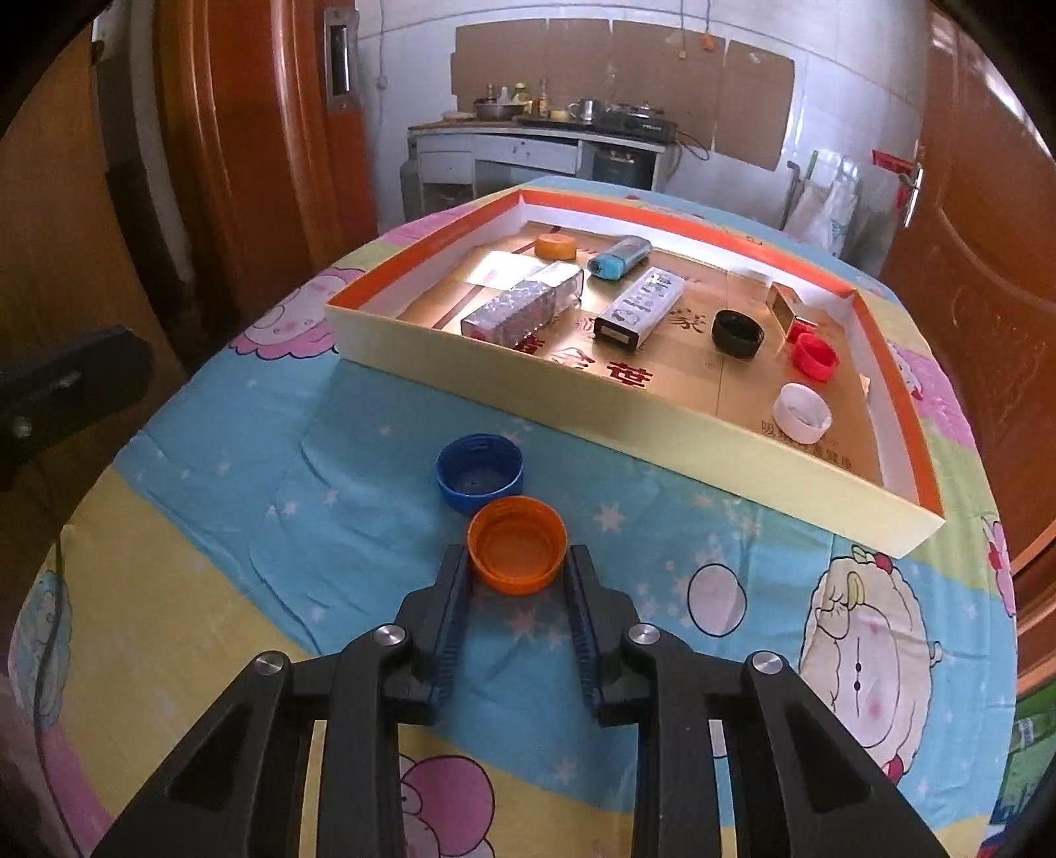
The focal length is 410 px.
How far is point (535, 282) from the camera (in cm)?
19.7
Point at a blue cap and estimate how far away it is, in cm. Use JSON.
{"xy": [479, 472], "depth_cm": 14.6}
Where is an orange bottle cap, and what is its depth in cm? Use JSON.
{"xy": [517, 543], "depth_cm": 12.4}
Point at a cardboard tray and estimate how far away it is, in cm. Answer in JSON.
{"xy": [634, 423], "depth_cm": 14.0}
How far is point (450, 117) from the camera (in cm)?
148.0
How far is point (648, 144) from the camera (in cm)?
114.6
